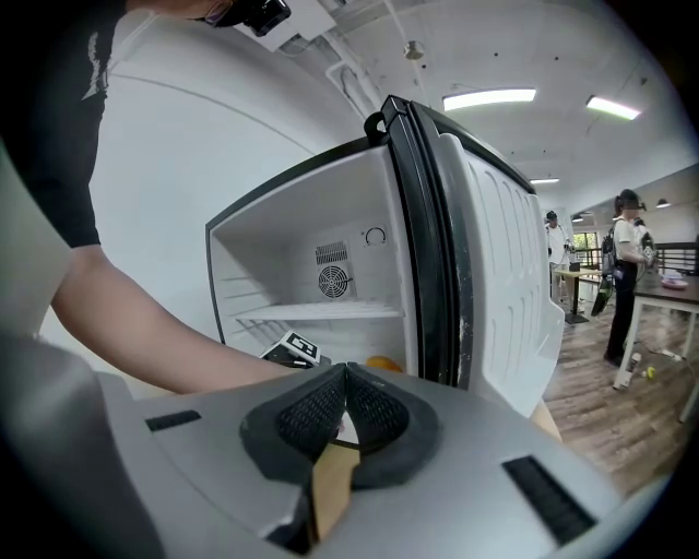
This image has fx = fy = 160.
| open fridge position in the image | 318,284 |
